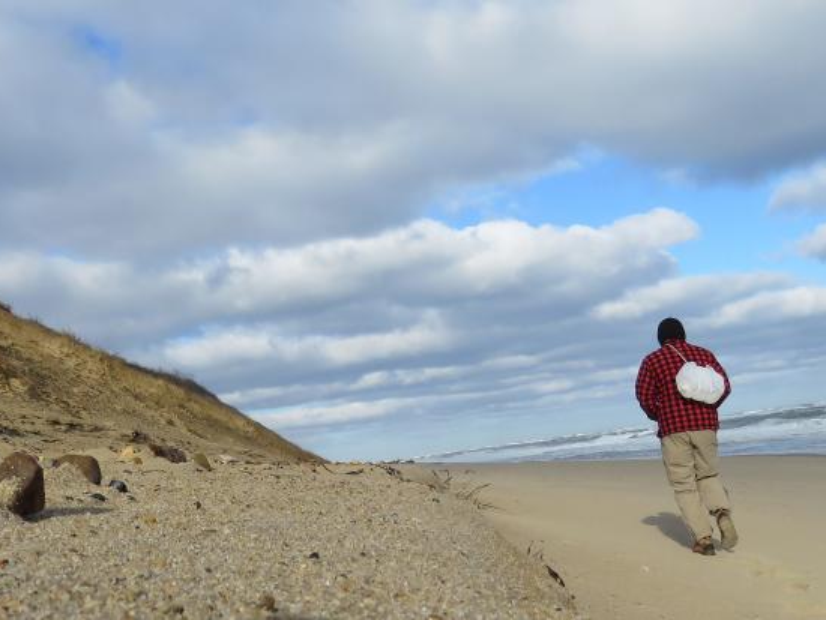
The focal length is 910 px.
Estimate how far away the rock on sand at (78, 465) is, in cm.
568.0
